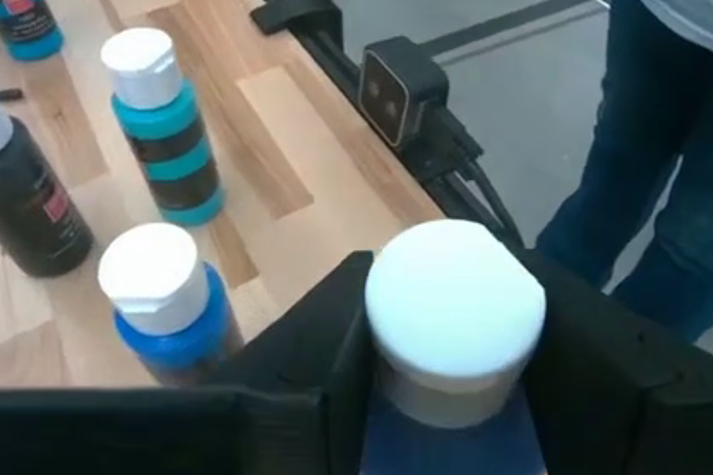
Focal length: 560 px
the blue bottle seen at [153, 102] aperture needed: 3.2 cm
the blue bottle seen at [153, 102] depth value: 22.3 cm
